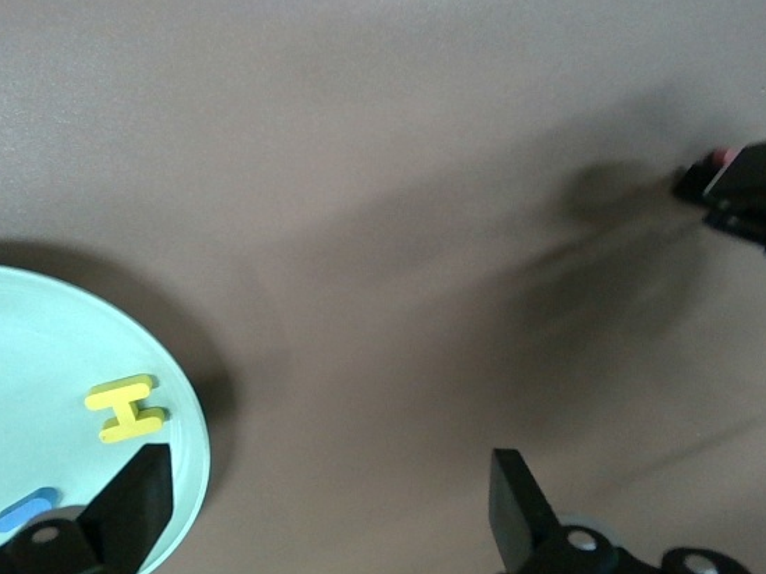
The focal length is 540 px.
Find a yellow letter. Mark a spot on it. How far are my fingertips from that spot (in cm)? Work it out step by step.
Where the fingertips would meet: at (332, 474), depth ≈ 16.4 cm
Yellow letter: at (126, 408), depth ≈ 26.8 cm
Ahead = object depth − fingertip depth = 26.8 − 16.4 = 10.4 cm
Right of the fingertips ≈ -11.0 cm
Down from the fingertips ≈ 0.7 cm
Straight-line distance = √(ahead² + right² + down²) = √(10.4² + (-11.0)² + 0.7²) = 15.2 cm
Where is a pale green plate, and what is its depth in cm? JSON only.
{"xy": [2, 348], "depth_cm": 25.5}
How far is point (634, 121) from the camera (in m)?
0.282
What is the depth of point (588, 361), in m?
0.328
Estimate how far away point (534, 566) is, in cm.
9.6
